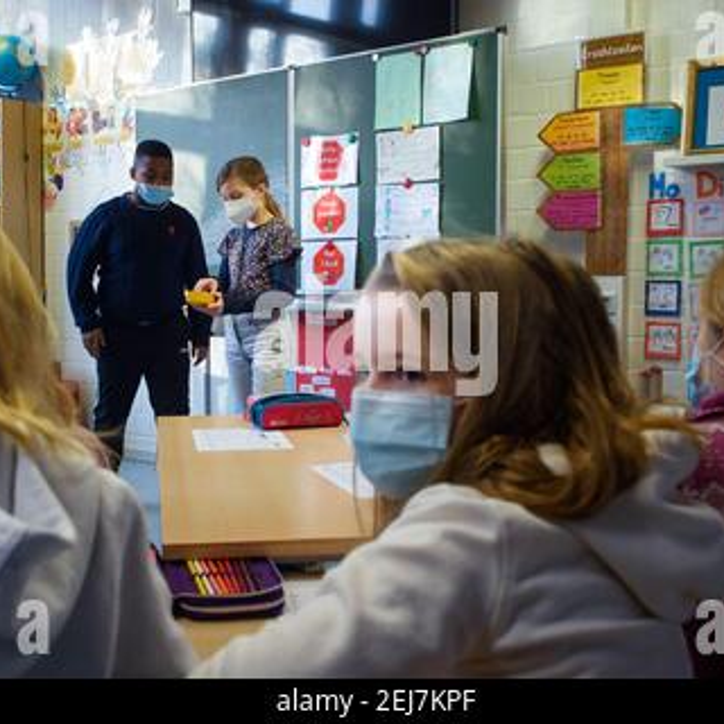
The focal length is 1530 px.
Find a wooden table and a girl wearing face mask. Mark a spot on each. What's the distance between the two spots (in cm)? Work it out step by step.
Wooden table: pixel (256, 496), depth ≈ 255.8 cm
Girl wearing face mask: pixel (503, 492), depth ≈ 159.4 cm
Gap in the image plane ≈ 34.4 cm
Depth gap = 255.8 − 159.4 = 96.4 cm
Distance = √(gap in the image plane² + depth gap²) = √(34.4² + 96.4²) = 102.4 cm
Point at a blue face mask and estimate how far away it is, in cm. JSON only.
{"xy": [399, 437], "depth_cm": 182.1}
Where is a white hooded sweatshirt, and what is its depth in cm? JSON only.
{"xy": [510, 587], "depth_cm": 153.4}
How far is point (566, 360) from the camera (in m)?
1.694
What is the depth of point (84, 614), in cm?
166.0
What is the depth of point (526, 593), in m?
1.538
